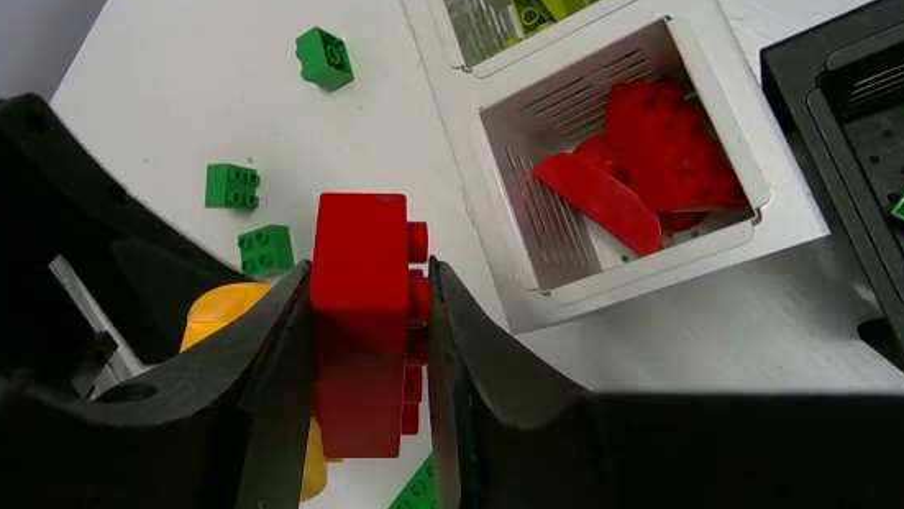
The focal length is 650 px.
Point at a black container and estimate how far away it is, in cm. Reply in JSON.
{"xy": [845, 84], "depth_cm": 21.2}
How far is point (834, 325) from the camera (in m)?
0.294
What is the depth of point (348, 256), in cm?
13.0
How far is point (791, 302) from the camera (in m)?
0.303
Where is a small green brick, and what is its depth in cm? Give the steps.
Pixel: (324, 56)
Endpoints: (314, 29), (332, 89)
Apparent span = sqrt((332 - 314)^2 + (89 - 29)^2) = 63 px
True span: about 4.1 cm
Depth = focal length * true span / apparent span = 650 * 4.1 / 63 = 42.3 cm
